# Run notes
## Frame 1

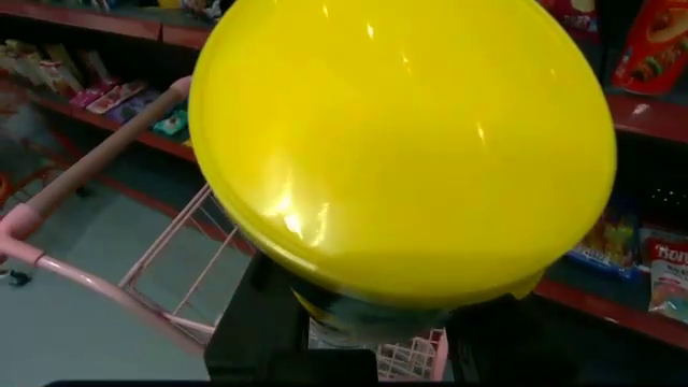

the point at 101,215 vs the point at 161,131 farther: The point at 101,215.
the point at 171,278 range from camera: 1.53 meters.
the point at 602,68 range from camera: 0.50 meters.
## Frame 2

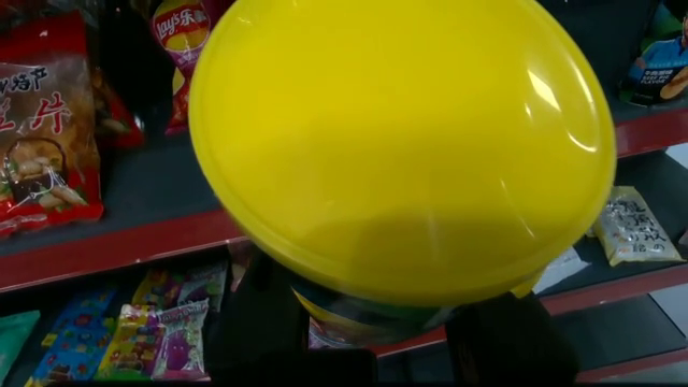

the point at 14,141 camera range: 0.39 meters.
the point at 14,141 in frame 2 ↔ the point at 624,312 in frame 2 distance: 1.40 meters.
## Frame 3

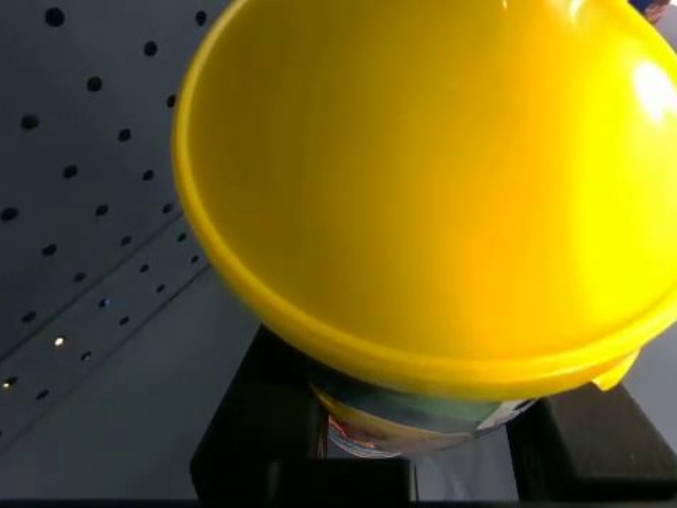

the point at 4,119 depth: 0.16 meters.
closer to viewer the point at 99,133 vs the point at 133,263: The point at 99,133.
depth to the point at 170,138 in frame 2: 0.49 meters.
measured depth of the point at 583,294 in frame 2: 0.68 meters.
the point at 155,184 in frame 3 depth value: 0.23 meters.
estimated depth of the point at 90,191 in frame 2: 0.39 meters.
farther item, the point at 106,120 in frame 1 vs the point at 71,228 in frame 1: The point at 71,228 in frame 1.
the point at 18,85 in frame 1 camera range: 1.63 meters.
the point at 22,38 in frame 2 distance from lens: 0.43 meters.
